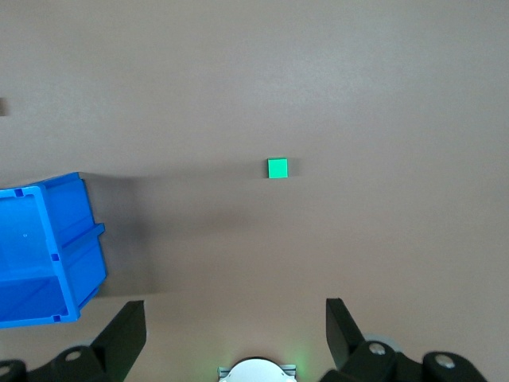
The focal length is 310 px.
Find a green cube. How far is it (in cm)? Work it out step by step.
Pixel: (278, 165)
Endpoints: (277, 157), (278, 177)
Size in pixels = √((278 - 277)² + (177 - 157)²) = 20 px
Actual size ≈ 3.8 cm
Depth = focal length · actual size / size in pixels = 310 · 3.8 / 20 = 58.9 cm
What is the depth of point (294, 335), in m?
0.710
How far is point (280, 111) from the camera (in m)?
0.585
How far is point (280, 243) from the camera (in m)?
0.654
